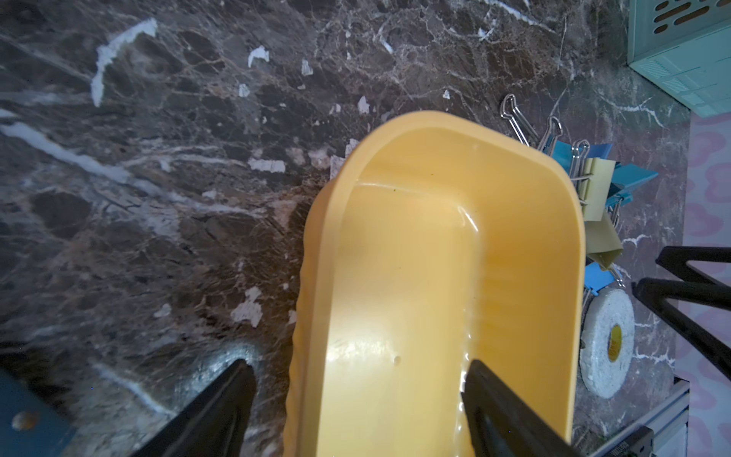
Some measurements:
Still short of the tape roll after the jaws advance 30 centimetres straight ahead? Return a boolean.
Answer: False
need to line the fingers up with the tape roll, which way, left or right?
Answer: Right.
